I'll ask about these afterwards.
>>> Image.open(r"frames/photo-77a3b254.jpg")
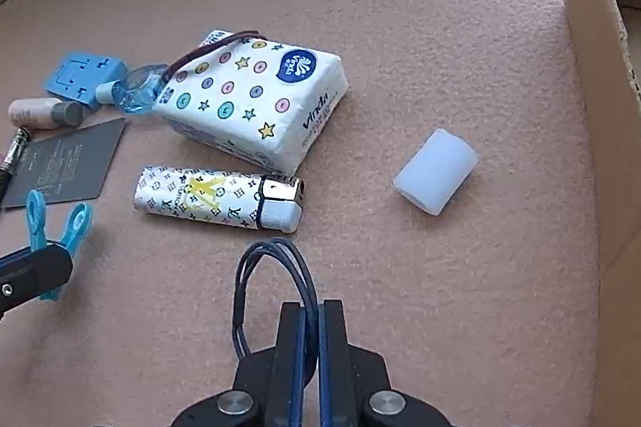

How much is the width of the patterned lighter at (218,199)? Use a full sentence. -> The real-world width of the patterned lighter at (218,199) is close to 2.3 cm.
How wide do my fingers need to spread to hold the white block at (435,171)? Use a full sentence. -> Edge to edge, the white block at (435,171) spans 2.1 cm.
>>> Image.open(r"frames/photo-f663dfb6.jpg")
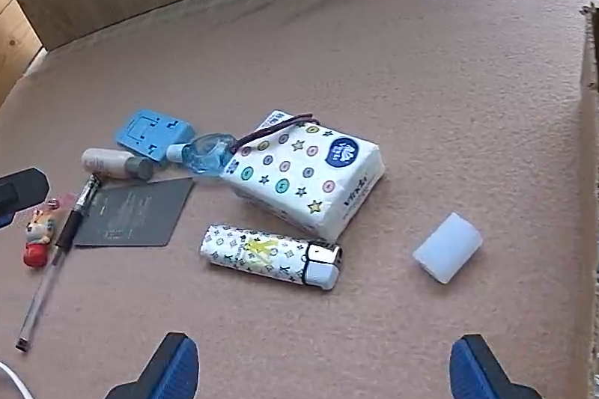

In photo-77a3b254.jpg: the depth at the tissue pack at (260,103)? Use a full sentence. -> The depth of the tissue pack at (260,103) is 17.7 cm.
